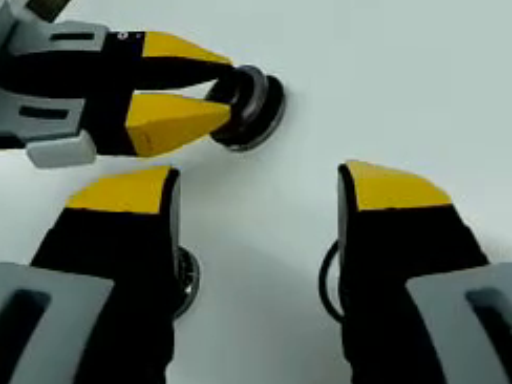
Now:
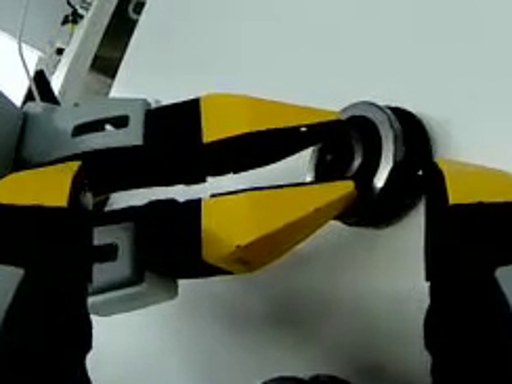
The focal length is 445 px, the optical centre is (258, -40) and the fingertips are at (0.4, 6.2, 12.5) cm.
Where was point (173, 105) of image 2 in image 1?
[126, 33]
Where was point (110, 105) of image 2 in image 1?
[79, 26]
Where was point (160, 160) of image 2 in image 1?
[109, 63]
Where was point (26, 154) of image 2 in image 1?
[12, 46]
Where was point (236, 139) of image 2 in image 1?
[162, 59]
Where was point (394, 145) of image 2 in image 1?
[260, 95]
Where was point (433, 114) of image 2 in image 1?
[293, 87]
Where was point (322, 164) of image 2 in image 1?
[212, 92]
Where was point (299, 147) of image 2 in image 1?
[202, 79]
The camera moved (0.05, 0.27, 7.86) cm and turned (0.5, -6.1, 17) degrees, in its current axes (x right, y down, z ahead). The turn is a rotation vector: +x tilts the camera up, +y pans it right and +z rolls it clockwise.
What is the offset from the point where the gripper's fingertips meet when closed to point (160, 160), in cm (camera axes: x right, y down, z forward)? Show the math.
In image 1: (109, 63)
Lens distortion: too large to triangulate
Depth by eye ≈ 14.2 cm
Right of the camera ≈ -3.4 cm
Down from the camera ≈ 7.0 cm
From the fingertips = (right, down, depth) - fingertips = (-3.4, 7.0, 14.2) - (0.4, 6.2, 12.5) = (-3.8, 0.8, 1.7) cm
Between the fingers? no
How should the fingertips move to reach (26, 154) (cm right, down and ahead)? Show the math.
In image 1: (12, 46)
Lens distortion: too large to triangulate
Depth by eye ≈ 14.9 cm
Right of the camera ≈ -9.3 cm
Down from the camera ≈ 7.8 cm
From the fingertips = (right, down, depth) - fingertips = (-9.3, 7.8, 14.9) - (0.4, 6.2, 12.5) = (-9.7, 1.6, 2.4) cm
Between the fingers? no
